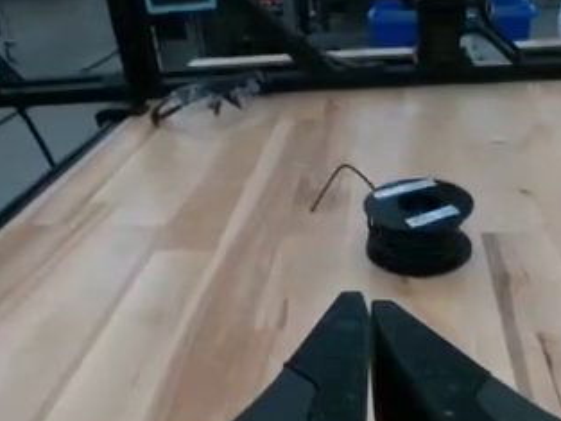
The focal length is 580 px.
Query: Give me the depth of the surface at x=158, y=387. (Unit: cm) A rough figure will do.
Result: Roughly 29 cm.
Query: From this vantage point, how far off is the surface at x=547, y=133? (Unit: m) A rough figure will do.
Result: It's about 0.50 m away.
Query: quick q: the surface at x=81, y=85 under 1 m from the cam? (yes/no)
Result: yes
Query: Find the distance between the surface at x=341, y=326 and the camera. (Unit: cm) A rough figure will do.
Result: 9 cm.
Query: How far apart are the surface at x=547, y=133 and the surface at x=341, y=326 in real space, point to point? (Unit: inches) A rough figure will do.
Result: Somewhere around 19 in.
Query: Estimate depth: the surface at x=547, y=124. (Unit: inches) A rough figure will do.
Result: I'd say 21 in.
